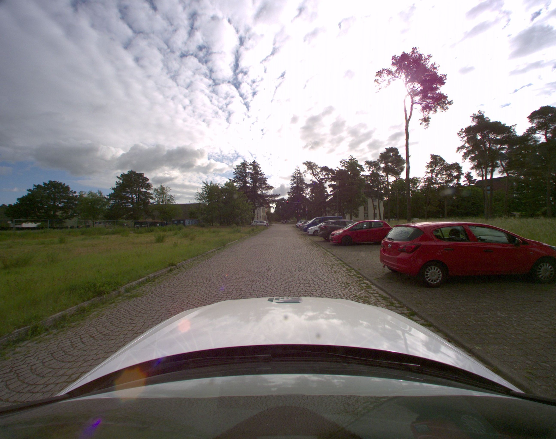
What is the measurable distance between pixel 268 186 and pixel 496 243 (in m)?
67.2

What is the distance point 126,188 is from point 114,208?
6.98m

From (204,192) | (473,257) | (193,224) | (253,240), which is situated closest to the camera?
(473,257)

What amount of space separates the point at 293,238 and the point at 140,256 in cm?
1174

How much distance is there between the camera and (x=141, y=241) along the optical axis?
16.5 m

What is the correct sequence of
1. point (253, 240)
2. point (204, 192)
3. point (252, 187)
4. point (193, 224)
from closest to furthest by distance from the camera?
point (253, 240) < point (193, 224) < point (204, 192) < point (252, 187)

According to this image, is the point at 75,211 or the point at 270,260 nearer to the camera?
the point at 270,260

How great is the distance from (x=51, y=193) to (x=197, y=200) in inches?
2543

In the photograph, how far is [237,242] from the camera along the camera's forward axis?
16.0m

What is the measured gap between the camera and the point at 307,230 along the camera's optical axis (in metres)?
22.1

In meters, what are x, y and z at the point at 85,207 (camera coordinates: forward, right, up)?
(69.39, -65.59, 3.58)

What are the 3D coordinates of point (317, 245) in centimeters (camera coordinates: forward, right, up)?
(1314, 225, -170)

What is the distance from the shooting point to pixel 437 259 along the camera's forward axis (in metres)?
4.82

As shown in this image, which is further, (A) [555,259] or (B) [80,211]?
(B) [80,211]

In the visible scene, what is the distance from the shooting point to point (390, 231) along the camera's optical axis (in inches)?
237

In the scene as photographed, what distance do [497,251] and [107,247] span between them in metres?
18.1

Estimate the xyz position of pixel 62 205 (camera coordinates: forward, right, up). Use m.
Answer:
(69.63, -73.47, 4.16)

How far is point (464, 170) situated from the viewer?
61.2 meters

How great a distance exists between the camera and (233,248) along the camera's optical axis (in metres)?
12.2

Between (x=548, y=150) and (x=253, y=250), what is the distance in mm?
56197

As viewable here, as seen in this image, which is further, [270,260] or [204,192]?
[204,192]

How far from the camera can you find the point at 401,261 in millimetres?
4998

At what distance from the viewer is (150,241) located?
1587 cm
